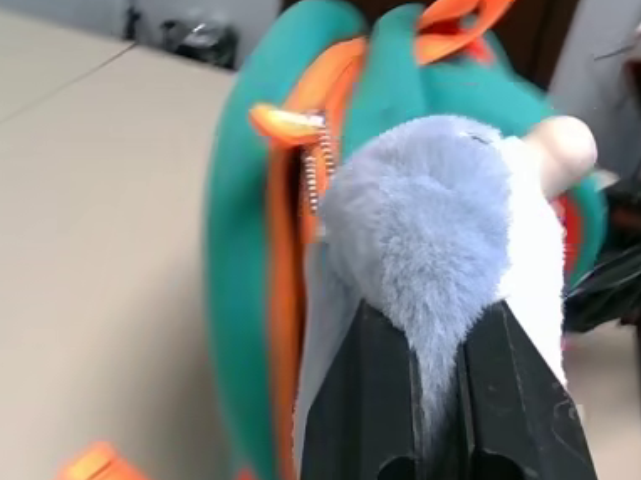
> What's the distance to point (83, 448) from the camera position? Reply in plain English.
Point (83, 448) lies at roughly 371 mm from the camera.
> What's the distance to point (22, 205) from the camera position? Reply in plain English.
Point (22, 205) lies at roughly 540 mm from the camera.
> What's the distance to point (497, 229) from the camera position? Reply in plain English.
Point (497, 229) lies at roughly 113 mm from the camera.
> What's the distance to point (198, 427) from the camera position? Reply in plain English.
Point (198, 427) lies at roughly 395 mm from the camera.
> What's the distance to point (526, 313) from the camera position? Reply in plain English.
Point (526, 313) lies at roughly 109 mm from the camera.
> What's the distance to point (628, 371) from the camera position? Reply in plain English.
Point (628, 371) lies at roughly 494 mm from the camera.
